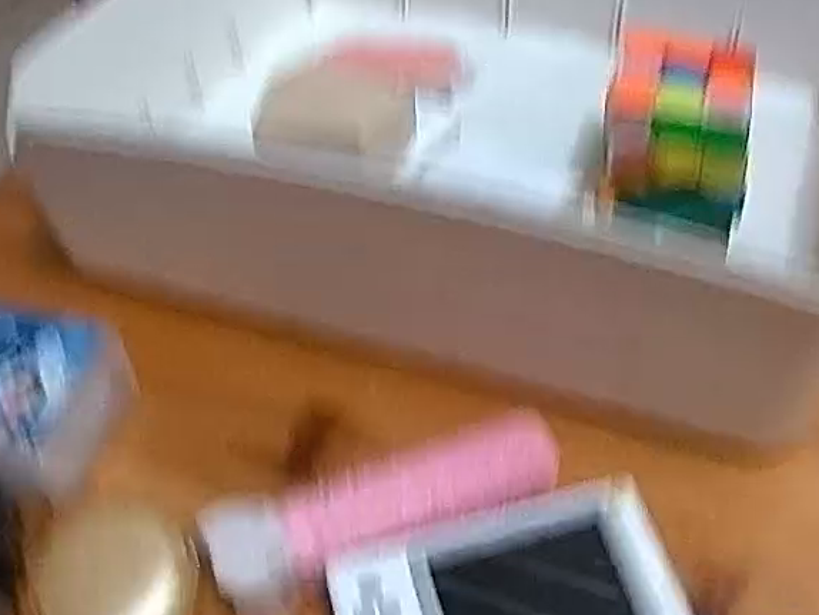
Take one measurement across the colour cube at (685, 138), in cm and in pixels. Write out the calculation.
True size: about 5.4 cm
Opposite edges: (604, 131), (748, 145)
Size in the image = sqrt((748 - 604)^2 + (145 - 131)^2) = 145 px
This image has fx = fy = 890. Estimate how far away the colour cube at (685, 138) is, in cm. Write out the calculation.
Distance from the camera = focal length * true size / size in the image = 890 * 5.4 / 145 = 33.1 cm
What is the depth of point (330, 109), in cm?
30.6
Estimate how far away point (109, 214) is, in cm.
28.4
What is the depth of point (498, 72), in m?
0.412
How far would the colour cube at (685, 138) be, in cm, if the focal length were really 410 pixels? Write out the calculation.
Distance from the camera = focal length * true size / size in the image = 410 * 5.4 / 145 = 15.3 cm
